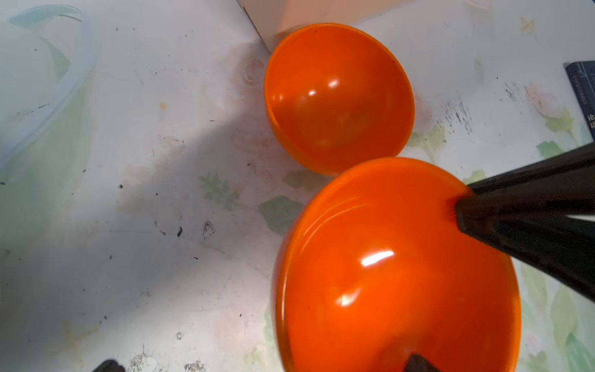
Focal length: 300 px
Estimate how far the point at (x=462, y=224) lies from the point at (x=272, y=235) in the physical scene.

approximately 13.5 cm

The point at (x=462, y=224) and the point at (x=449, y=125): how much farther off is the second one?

approximately 17.2 cm

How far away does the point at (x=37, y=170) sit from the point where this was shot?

approximately 19.8 cm

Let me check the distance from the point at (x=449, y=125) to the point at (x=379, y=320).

approximately 22.9 cm

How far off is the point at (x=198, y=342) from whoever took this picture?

approximately 20.4 cm

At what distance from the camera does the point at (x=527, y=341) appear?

approximately 27.6 cm

